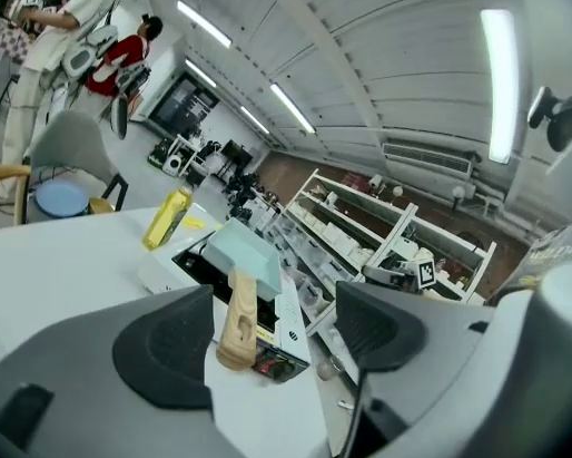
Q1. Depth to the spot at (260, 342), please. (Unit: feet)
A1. 0.8

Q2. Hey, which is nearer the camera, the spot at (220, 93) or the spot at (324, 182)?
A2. spot at (324, 182)

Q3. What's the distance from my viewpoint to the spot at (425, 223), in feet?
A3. 5.2

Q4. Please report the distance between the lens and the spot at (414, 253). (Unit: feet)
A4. 5.5

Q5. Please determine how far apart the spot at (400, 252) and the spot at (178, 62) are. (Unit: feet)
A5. 22.0

